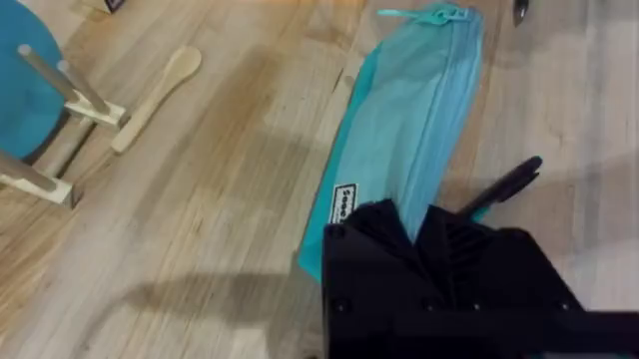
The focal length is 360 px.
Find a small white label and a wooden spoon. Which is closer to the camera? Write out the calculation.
Small white label: pixel (344, 192), depth ≈ 21.4 cm
Wooden spoon: pixel (185, 61), depth ≈ 31.5 cm
Compare the depths: 21.4 < 31.5
Answer: small white label
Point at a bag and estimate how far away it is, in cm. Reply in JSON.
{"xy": [415, 84], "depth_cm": 21.4}
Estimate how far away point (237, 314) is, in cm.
25.3
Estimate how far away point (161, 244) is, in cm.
26.3
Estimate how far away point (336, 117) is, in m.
0.315
